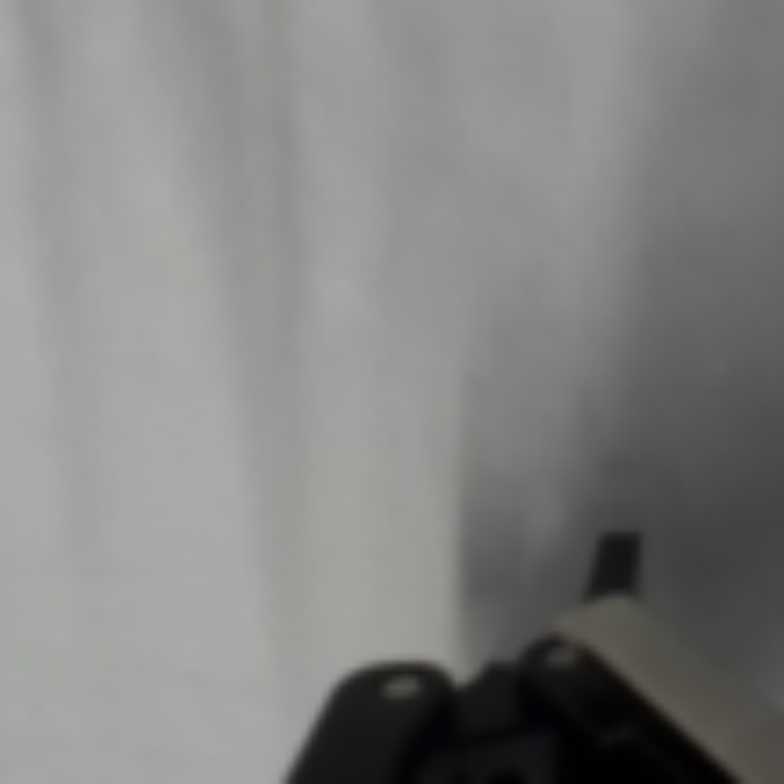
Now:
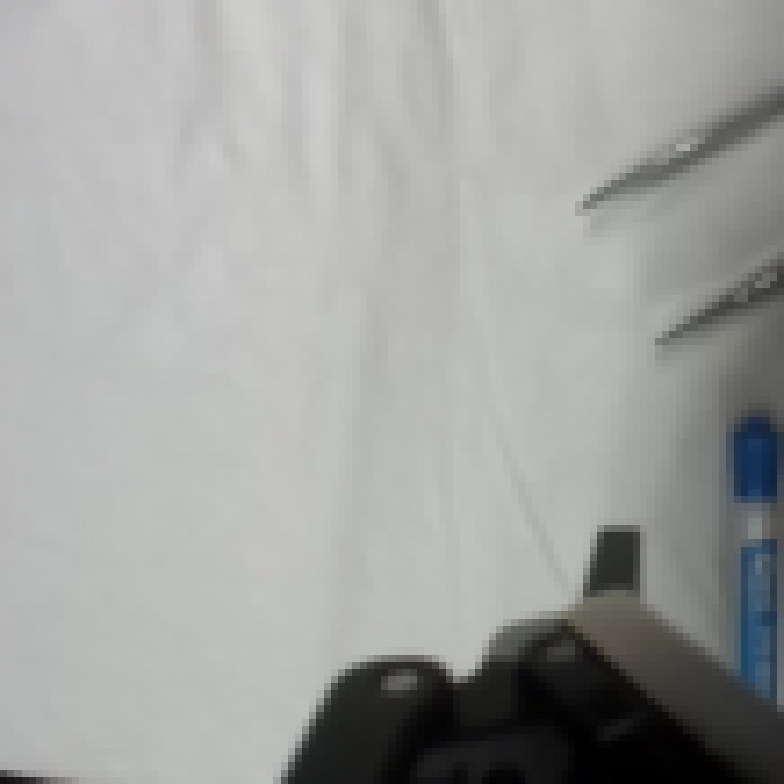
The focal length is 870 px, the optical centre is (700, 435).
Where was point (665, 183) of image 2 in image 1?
out of view
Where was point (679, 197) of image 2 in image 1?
out of view
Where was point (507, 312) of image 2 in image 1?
out of view
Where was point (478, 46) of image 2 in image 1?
out of view
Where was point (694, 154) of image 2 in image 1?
out of view
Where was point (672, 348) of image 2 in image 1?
out of view
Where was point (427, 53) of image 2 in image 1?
out of view
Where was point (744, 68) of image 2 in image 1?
out of view
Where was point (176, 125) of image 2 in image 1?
out of view
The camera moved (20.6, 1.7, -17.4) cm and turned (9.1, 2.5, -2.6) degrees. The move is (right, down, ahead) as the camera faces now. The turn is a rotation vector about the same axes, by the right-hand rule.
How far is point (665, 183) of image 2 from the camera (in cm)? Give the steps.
Match in image 1: out of view, so can't triangulate
Estimated depth ≈ 30.4 cm
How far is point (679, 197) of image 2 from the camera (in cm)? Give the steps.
Match in image 1: out of view, so can't triangulate
Estimated depth ≈ 30.5 cm
